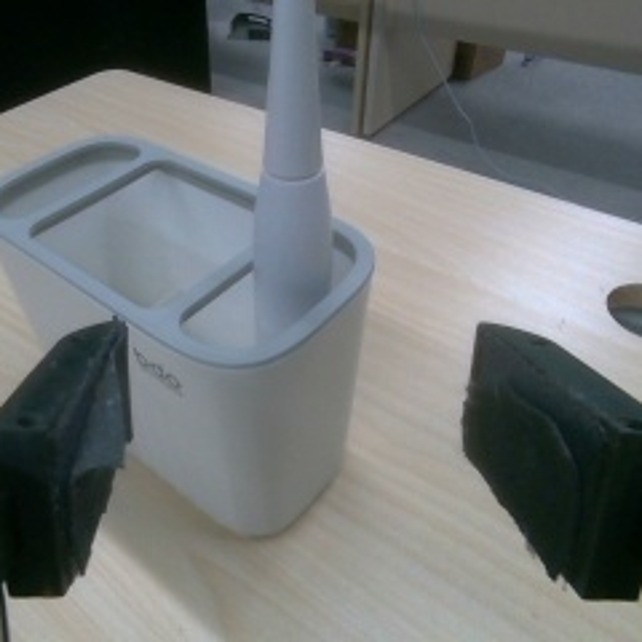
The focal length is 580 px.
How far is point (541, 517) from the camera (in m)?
0.079
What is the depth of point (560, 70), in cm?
235.1
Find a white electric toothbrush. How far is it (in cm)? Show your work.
Location: (290, 207)
Opposite edges: (263, 169), (322, 169)
Size in pixels = 322 - 263 = 59 px
Real size: about 1.5 cm
Depth = focal length * real size / size in pixels = 580 * 1.5 / 59 = 14.7 cm
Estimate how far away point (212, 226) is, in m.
0.248
